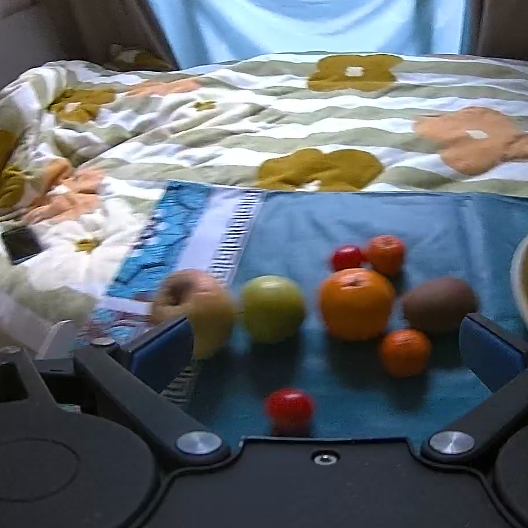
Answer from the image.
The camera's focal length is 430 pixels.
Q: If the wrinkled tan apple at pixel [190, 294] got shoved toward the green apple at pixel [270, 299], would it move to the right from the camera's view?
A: yes
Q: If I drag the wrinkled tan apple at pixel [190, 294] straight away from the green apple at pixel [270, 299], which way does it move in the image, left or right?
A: left
